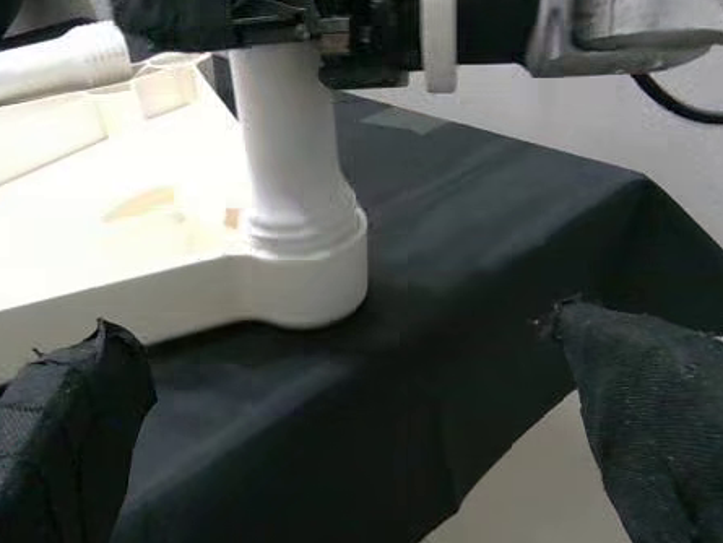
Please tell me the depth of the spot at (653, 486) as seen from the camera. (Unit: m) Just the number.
0.081
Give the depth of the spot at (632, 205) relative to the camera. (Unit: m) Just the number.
0.388
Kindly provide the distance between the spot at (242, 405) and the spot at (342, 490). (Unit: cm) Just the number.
5.8
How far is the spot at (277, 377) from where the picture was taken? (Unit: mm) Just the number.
265
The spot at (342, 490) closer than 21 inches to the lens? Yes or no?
Yes
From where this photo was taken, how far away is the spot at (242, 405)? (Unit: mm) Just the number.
253
